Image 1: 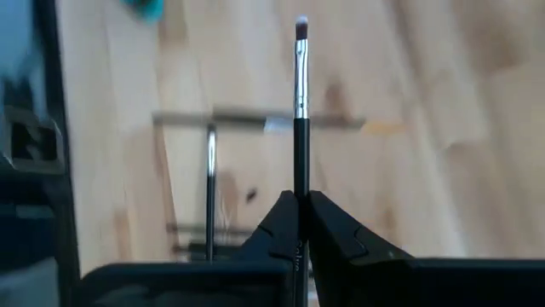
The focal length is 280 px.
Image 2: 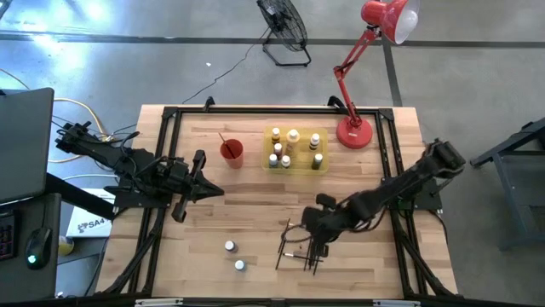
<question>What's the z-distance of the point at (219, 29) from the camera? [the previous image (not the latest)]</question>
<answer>25.8 cm</answer>
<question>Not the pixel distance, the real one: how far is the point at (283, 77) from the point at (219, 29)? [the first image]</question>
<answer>7.8 cm</answer>
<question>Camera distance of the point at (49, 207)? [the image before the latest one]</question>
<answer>25.2 cm</answer>
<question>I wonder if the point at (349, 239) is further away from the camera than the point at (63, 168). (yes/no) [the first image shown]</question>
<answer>No</answer>
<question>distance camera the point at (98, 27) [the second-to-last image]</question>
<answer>27.6 cm</answer>
